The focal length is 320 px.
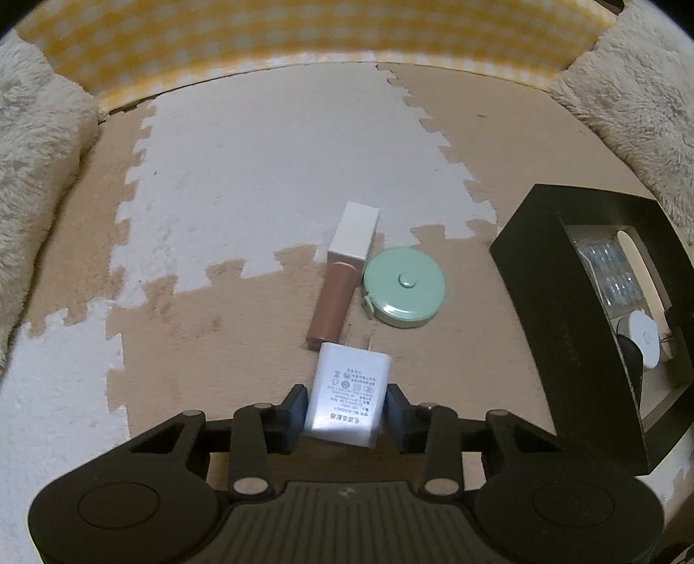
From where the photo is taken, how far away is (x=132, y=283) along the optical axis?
18.7 cm

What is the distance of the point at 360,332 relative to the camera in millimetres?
187

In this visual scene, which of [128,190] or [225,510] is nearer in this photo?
[225,510]

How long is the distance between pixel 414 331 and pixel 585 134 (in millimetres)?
468

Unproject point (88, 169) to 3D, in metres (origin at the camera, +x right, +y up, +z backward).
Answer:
(-0.267, 0.152, -0.229)

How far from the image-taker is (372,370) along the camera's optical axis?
14.8 cm

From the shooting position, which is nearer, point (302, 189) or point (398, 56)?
point (302, 189)

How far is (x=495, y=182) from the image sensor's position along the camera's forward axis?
0.827 ft

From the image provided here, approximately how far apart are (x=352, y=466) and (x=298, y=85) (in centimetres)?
36.7

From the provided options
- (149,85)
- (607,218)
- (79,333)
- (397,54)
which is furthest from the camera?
(397,54)

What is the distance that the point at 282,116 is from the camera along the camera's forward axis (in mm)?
265

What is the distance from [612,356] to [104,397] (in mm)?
290

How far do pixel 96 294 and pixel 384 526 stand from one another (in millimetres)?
233

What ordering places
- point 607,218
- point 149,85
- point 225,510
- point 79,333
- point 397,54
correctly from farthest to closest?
1. point 397,54
2. point 149,85
3. point 607,218
4. point 79,333
5. point 225,510

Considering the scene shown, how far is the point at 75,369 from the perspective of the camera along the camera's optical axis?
159 mm

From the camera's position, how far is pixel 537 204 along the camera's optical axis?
0.518 ft

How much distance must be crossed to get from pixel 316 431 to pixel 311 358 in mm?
52

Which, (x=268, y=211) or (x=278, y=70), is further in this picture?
(x=278, y=70)

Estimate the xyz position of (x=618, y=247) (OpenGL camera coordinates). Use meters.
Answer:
(0.263, 0.066, -0.223)

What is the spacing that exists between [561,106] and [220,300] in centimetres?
59.0

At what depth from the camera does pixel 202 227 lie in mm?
208

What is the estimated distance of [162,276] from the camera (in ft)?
0.627

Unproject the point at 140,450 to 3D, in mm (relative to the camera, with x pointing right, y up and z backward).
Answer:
(-58, -38, -73)
